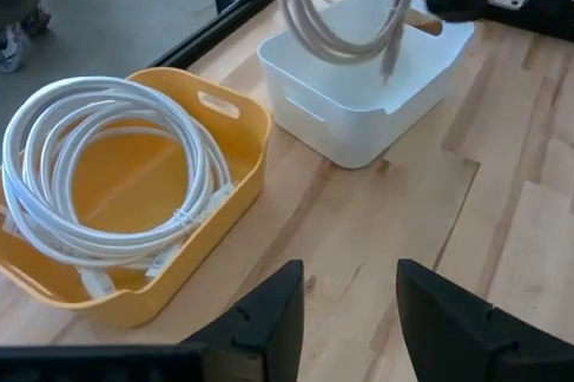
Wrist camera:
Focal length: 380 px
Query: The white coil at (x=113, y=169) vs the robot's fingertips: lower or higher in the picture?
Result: Higher.
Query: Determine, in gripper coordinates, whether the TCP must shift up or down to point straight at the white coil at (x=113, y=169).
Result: Down.
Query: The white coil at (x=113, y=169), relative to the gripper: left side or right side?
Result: Left.
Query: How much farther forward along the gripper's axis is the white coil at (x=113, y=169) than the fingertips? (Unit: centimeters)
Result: Around 24 cm.
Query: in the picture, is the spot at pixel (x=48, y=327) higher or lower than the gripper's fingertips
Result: Lower.
